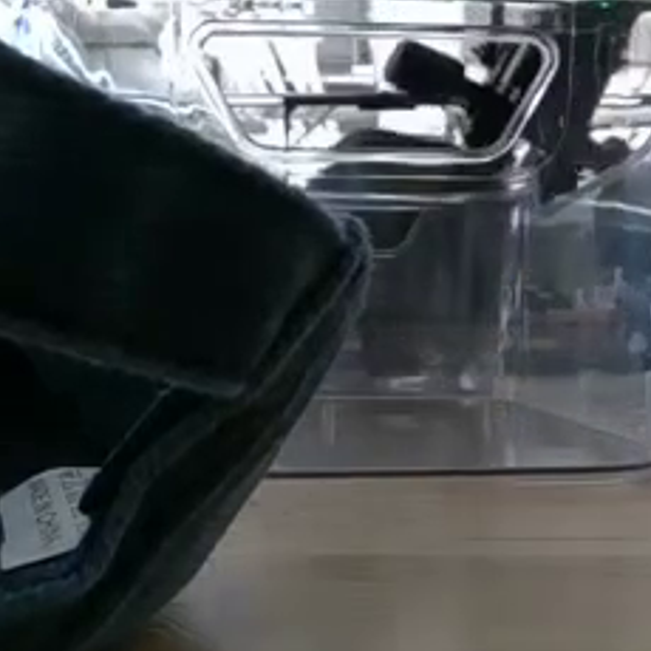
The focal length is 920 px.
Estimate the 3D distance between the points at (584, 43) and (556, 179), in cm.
8.1
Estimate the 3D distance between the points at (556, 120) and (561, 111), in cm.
0.6
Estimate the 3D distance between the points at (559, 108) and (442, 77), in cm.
7.0
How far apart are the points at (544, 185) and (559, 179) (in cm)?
0.9
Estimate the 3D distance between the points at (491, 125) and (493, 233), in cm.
7.3
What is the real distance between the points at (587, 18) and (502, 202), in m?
0.127
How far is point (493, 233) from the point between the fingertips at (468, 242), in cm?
2.0
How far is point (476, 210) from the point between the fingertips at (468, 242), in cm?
3.0
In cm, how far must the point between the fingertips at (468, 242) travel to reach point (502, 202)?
3.4
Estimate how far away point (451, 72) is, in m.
0.527
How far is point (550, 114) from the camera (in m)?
0.535
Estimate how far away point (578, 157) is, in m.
0.564
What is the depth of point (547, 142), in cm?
56.4
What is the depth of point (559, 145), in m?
0.567
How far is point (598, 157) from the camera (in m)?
0.560
